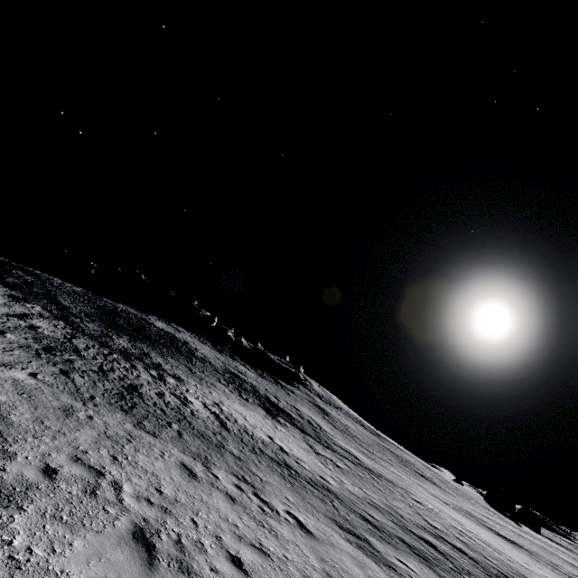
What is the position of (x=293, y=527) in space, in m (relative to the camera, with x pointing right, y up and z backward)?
(0.12, -7.11, -8.60)

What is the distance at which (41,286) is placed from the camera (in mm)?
31703

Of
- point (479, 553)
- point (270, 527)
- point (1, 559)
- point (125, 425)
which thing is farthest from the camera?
point (479, 553)

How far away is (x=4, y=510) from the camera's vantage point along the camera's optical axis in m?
4.32

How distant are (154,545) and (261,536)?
10.3 ft

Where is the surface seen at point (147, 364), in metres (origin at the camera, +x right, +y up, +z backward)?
(-11.00, -5.87, -22.50)

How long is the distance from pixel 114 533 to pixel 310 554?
5.15 m

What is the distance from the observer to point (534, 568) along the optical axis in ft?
71.4

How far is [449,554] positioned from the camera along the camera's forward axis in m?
14.0

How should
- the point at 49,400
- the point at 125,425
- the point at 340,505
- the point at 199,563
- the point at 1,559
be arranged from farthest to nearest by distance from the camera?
the point at 340,505 > the point at 125,425 > the point at 49,400 > the point at 199,563 > the point at 1,559

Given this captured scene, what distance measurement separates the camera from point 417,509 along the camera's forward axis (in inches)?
813

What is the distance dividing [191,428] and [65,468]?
7504 mm

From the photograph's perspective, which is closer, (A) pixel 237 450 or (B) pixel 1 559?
(B) pixel 1 559

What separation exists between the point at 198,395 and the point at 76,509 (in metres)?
16.5

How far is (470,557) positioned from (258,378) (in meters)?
33.9

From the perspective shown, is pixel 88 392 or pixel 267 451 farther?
pixel 267 451

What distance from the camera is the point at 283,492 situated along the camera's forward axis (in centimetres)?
1122

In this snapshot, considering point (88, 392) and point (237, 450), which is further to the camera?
point (237, 450)

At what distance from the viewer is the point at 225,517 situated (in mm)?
7273

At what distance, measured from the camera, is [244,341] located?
71.2 metres

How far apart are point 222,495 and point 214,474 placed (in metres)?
1.40

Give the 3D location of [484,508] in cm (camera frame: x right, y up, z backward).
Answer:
(3573, -4019, -5281)

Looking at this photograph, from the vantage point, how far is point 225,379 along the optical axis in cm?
3250
